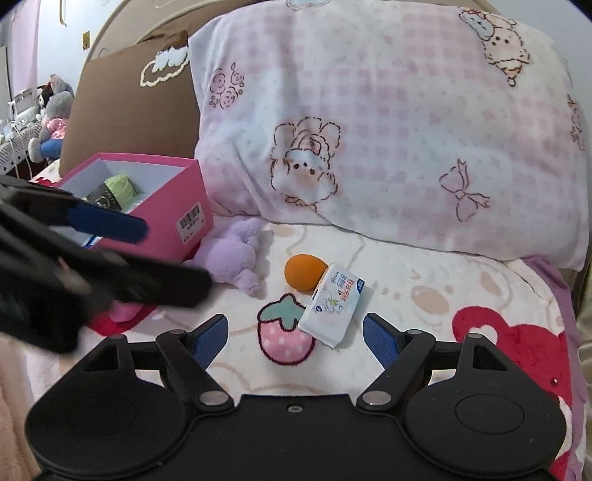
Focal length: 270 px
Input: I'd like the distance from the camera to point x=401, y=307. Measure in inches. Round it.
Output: 11 inches
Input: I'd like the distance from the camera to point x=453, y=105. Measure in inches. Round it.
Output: 10 inches
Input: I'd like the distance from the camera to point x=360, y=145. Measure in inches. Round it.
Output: 13 inches
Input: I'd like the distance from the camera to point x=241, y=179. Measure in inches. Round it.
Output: 14 inches
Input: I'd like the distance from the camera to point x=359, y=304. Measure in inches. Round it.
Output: 11 inches
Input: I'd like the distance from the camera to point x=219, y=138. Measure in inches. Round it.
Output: 14 inches
